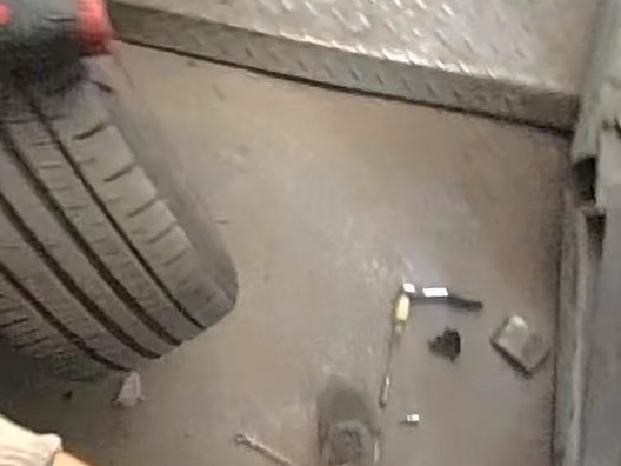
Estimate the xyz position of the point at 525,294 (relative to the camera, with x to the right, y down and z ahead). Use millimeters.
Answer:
(363, 107, 1200)

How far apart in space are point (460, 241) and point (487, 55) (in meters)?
0.307

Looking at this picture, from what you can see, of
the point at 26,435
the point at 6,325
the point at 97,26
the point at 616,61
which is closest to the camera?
the point at 26,435

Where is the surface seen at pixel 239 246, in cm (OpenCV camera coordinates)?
(-12.6, 3.0, 131.6)

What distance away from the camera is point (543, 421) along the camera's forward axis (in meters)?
1.189

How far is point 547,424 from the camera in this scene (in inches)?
46.67

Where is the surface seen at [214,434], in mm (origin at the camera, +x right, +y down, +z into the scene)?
(-170, 360, 1251)

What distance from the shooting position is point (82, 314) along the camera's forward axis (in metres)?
0.651

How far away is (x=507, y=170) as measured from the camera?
121.3 cm

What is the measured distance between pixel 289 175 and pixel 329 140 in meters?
0.091

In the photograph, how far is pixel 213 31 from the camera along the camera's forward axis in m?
1.242

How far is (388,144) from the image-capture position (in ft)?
4.153

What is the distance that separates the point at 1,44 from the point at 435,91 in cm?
85.4

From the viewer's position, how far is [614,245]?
41.15 inches

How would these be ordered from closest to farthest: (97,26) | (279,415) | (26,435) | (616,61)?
(26,435), (97,26), (616,61), (279,415)

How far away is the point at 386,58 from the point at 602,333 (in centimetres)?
57.7

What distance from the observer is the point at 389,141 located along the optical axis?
1266mm

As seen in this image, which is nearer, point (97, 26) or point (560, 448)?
point (97, 26)

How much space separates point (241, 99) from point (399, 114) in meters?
0.269

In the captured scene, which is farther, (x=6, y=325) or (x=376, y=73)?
(x=376, y=73)

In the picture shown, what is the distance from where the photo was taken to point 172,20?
1.254m

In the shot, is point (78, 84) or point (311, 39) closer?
point (78, 84)

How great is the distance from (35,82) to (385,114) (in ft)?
2.603
